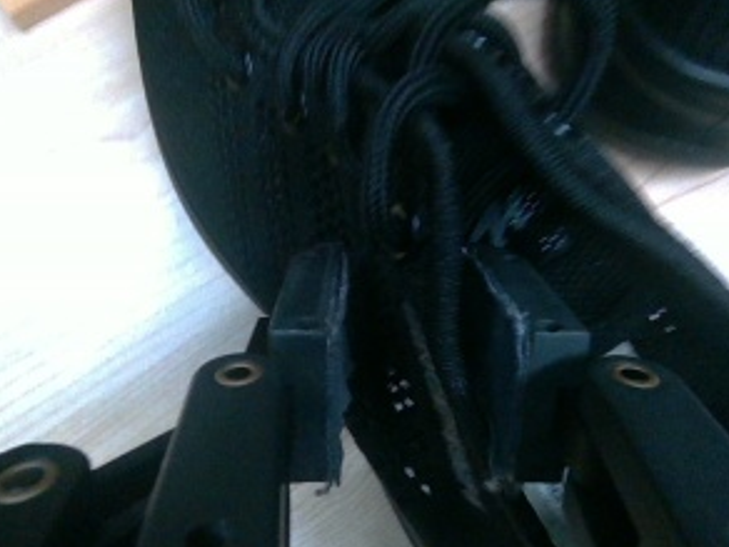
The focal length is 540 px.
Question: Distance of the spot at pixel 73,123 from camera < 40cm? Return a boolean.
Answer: True

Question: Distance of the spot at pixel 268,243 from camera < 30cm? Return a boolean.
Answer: True

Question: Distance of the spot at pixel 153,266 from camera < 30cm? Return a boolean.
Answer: True

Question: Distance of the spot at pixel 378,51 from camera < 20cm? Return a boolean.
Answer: True

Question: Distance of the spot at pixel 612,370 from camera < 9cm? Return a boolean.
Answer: True

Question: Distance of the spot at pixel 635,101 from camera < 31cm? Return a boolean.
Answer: True

